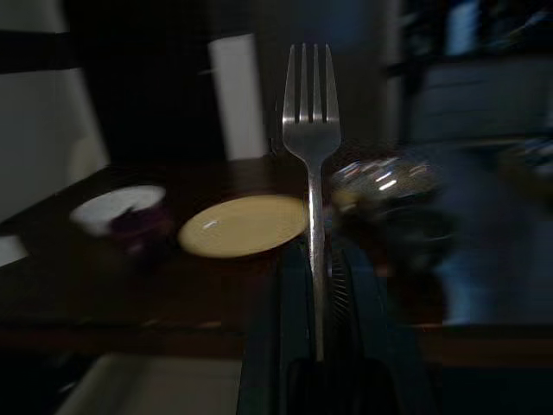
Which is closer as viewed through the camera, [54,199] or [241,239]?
[241,239]

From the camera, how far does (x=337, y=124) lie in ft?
0.410

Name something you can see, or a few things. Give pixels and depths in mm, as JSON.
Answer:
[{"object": "silver fork", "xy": [312, 156], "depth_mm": 121}]

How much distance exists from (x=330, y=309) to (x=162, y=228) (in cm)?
46.9

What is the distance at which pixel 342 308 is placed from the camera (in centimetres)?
7.7

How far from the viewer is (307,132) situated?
12.4 centimetres

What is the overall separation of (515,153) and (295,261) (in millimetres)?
1029

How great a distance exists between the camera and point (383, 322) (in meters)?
0.070

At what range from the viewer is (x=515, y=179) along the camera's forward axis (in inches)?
29.95

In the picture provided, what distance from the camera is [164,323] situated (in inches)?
15.34

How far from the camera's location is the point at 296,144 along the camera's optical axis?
0.123m

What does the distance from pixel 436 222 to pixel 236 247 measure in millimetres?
265

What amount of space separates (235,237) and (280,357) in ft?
1.583

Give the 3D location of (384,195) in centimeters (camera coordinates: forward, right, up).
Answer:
(47.8, 15.1, 1.1)

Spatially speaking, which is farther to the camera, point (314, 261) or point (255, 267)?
point (255, 267)

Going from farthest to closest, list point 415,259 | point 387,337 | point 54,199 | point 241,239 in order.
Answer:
point 54,199
point 241,239
point 415,259
point 387,337

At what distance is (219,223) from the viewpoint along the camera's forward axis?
592mm

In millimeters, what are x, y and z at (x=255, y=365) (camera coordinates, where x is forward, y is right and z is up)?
(64, -4, -29)
